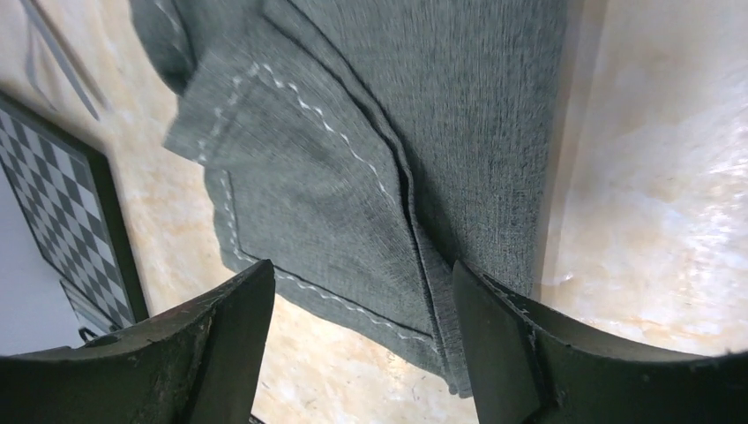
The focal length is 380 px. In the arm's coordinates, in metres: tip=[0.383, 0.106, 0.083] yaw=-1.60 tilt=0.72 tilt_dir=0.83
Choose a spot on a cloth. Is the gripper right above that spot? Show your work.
Cloth: pixel (362, 125)
Where the gripper would land: (433, 213)
Error right in the image ≈ -0.040 m
Error up in the image ≈ 0.041 m
Image right, in the arm's axes = (cos(yaw), sin(yaw)) = (cos(-1.60), sin(-1.60)) = (-0.029, -1.000)
Image up, in the arm's axes = (-sin(yaw), cos(yaw)) = (1.000, -0.029)
Move = error right · image right + error up · image up = -0.040 · (-0.029, -1.000) + 0.041 · (1.000, -0.029) = (0.042, 0.039) m
New position = tip + move = (0.383, 0.106) + (0.042, 0.039) = (0.425, 0.145) m
Distance to move = √(0.042² + 0.039²) = 0.057 m
Lined up (within 0.02 m)? 0.057 ≥ 0.02, so no
